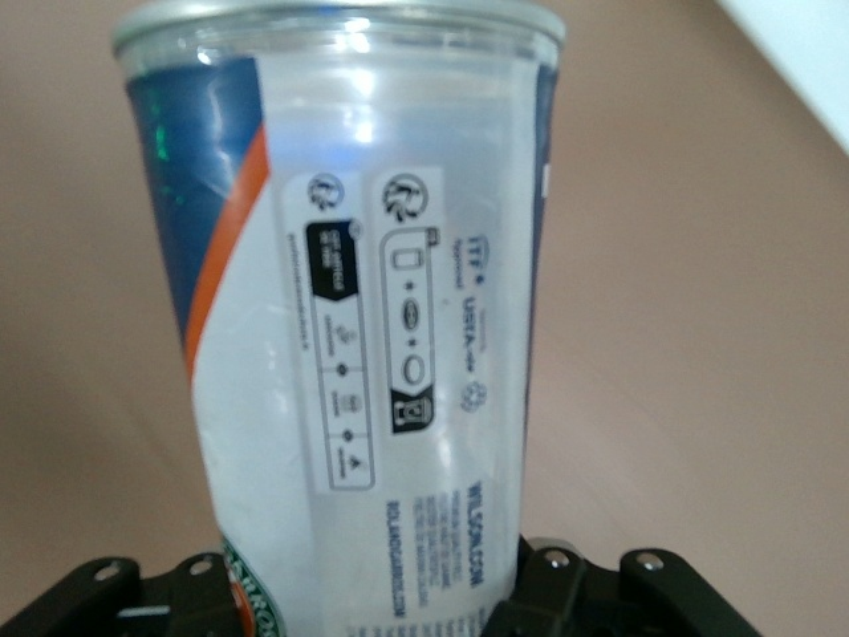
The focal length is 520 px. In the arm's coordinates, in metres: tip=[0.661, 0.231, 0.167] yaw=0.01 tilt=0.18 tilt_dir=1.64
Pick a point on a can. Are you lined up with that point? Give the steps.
Can: at (357, 305)
Spot straight below the gripper: (394, 507)
Gap right in the picture ≈ 0.002 m
Gap up in the picture ≈ 0.056 m
Picture right, in the arm's axes = (cos(yaw), sin(yaw)) = (cos(0.01), sin(0.01)) = (1.000, 0.010)
Picture up, in the arm's axes = (-sin(yaw), cos(yaw)) = (-0.010, 1.000)
Move = gap right · picture right + gap up · picture up = 0.002 · (1.000, 0.010) + 0.056 · (-0.010, 1.000) = (0.001, 0.056) m
New position = tip + move = (0.661, 0.231) + (0.001, 0.056) = (0.662, 0.287) m
Length of the move = √(0.001² + 0.056²) = 0.056 m
Lined up (within 0.02 m)? 0.056 ≥ 0.02, so no
